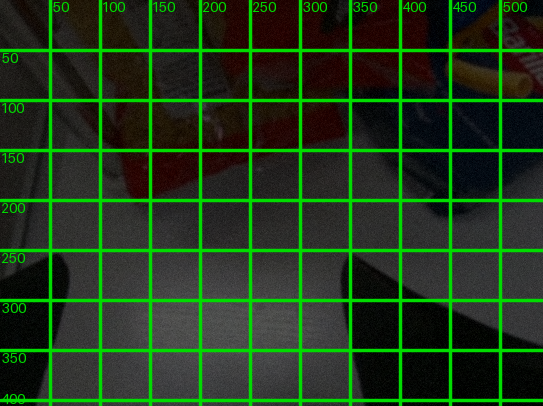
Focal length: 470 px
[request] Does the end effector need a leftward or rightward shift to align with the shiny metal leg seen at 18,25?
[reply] left
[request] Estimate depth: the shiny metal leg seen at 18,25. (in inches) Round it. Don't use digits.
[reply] eight inches
